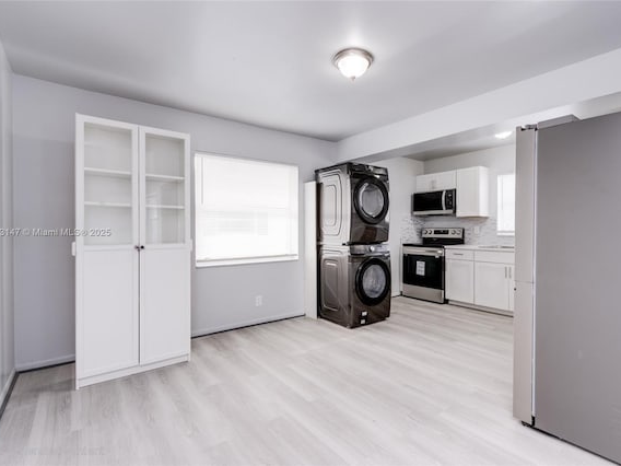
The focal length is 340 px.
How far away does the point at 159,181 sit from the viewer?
302cm

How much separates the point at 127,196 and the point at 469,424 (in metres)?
3.05

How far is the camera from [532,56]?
2318 mm

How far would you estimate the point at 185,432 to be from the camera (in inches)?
75.6

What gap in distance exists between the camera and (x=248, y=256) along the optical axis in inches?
161

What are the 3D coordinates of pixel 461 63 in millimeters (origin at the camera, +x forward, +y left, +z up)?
(2445, -1122, 1249)

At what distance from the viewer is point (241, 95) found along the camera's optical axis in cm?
309

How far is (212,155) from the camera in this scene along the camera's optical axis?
3714 millimetres

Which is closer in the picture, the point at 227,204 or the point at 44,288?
the point at 44,288

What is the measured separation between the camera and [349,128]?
4096 mm

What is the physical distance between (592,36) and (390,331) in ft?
9.85

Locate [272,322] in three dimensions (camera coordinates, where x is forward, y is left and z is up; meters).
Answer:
(4.15, 0.46, -1.10)

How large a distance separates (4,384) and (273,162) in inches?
122

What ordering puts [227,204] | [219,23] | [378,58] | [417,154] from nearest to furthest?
[219,23], [378,58], [227,204], [417,154]

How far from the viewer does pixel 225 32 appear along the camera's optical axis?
6.89 ft

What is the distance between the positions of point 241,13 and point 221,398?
241cm

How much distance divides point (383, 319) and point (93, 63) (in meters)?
3.79

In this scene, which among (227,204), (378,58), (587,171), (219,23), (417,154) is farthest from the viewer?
(417,154)

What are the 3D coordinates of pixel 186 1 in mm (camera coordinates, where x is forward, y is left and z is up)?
(1836, 670, 1253)

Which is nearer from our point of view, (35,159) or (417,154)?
(35,159)

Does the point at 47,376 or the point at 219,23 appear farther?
the point at 47,376

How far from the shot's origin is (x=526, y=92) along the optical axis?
2684 millimetres

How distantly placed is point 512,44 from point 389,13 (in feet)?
3.03
